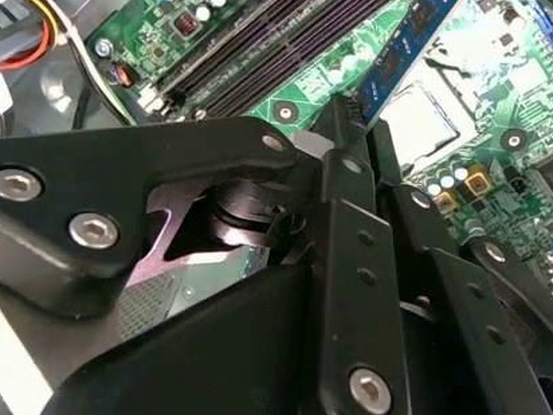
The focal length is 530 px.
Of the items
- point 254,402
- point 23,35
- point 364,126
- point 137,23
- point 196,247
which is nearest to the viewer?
point 254,402

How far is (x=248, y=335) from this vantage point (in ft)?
0.25

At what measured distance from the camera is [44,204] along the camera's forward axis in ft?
0.25

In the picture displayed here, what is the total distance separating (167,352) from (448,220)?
0.22 meters

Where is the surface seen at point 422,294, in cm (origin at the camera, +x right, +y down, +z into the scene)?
(2.8, 1.7, 10.1)

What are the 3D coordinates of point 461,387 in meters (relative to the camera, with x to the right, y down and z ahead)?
(0.028, 0.027, 0.080)

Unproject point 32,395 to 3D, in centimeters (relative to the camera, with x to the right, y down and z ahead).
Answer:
(-3.0, 2.3, 7.0)

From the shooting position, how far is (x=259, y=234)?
0.12m

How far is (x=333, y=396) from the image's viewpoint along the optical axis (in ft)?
0.21

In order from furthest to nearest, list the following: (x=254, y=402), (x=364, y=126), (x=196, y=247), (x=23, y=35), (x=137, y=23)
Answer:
(x=137, y=23), (x=23, y=35), (x=364, y=126), (x=196, y=247), (x=254, y=402)

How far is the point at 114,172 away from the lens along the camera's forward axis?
0.09 meters

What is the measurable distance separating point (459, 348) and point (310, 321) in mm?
25

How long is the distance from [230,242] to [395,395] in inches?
2.21

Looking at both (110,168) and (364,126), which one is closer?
(110,168)

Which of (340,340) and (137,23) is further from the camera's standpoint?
(137,23)

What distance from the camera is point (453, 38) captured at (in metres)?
0.21

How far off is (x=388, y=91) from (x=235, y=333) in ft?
0.33

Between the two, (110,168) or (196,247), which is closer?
(110,168)

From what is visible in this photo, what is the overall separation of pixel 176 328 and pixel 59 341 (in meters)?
0.01

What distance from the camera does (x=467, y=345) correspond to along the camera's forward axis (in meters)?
0.08

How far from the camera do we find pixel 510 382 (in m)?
0.08

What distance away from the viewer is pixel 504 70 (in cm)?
21.8

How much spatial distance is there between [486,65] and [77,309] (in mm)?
199
